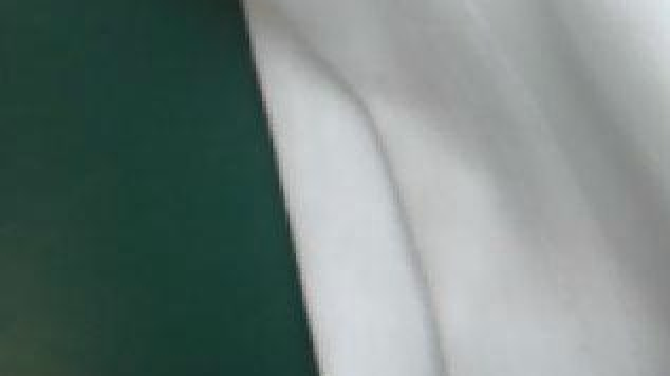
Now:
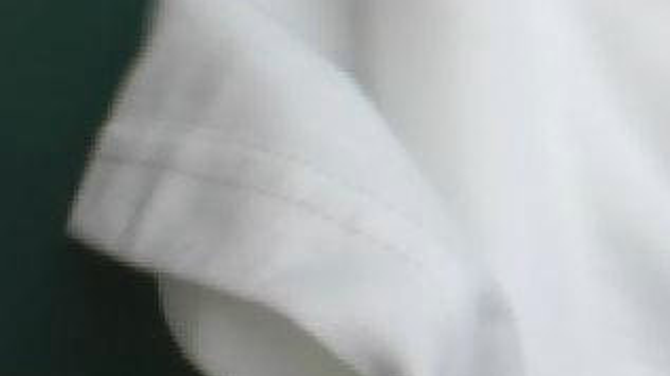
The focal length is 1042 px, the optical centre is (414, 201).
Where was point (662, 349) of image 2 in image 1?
out of view
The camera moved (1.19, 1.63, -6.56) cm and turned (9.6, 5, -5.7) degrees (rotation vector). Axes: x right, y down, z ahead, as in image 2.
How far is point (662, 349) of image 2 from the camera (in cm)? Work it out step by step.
Same point in image 1: out of view, so can't triangulate
Depth by eye ~ 18.5 cm
